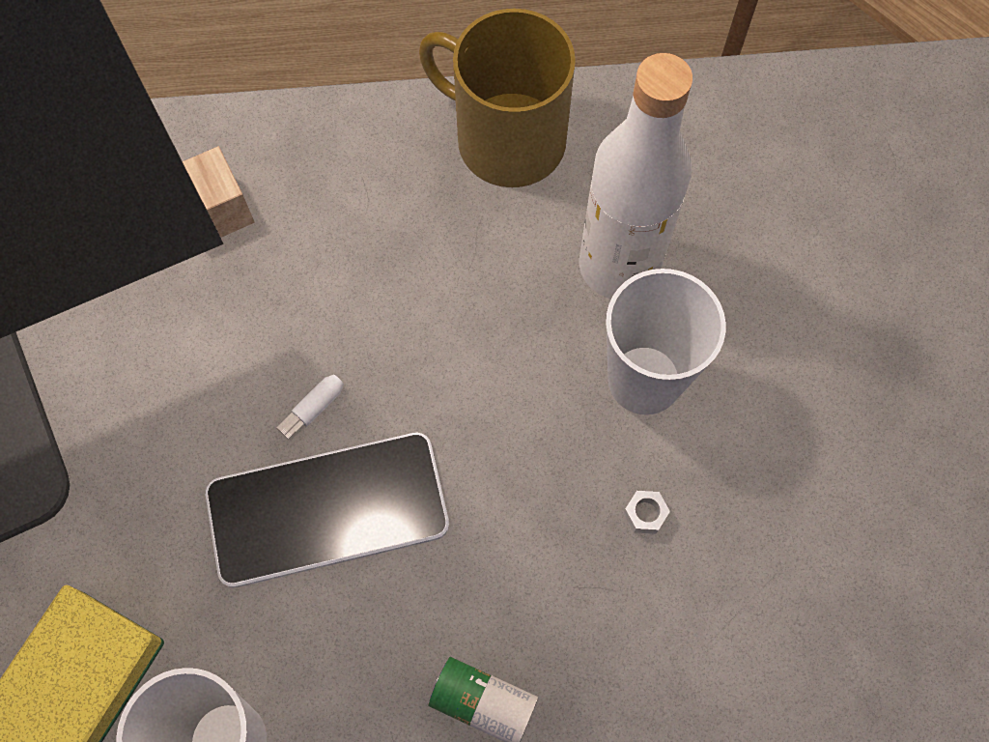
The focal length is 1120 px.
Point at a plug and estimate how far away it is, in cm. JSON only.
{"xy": [311, 407], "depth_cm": 76.7}
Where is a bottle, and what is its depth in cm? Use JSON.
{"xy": [638, 180], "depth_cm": 66.3}
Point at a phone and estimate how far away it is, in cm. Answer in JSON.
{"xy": [325, 509], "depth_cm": 74.9}
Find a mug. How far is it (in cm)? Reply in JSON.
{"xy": [508, 76], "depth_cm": 84.3}
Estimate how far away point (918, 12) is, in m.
1.47
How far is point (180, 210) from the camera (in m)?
0.65
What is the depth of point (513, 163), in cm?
80.8
